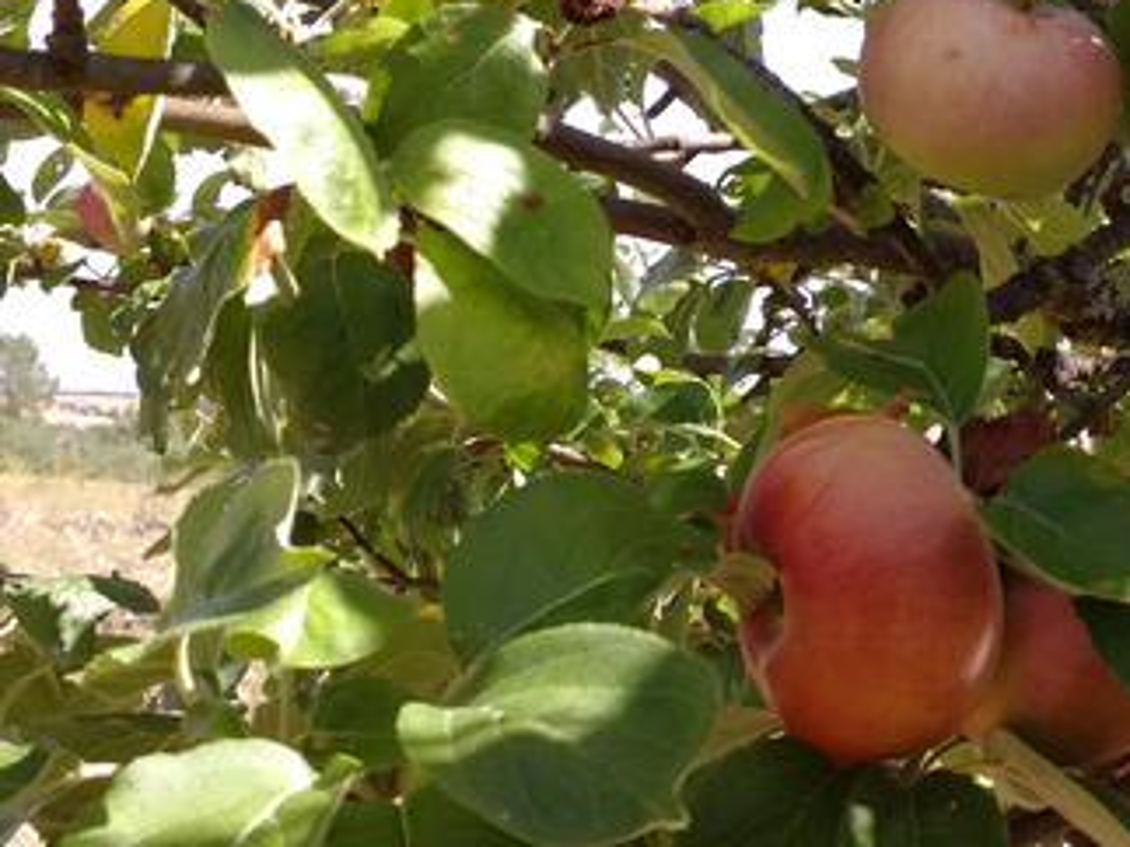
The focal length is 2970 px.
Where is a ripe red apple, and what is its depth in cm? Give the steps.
Position in the image: (869, 589)
Opposite edges: (841, 418), (890, 754)
Span in pixels = sqrt((890 - 841)^2 + (754 - 418)^2) = 340 px
Real span ≈ 7.9 cm
Depth = focal length * real span / span in pixels = 2970 * 7.9 / 340 = 69.0 cm
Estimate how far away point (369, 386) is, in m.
0.774
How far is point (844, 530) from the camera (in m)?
0.698
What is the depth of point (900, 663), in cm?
68.1
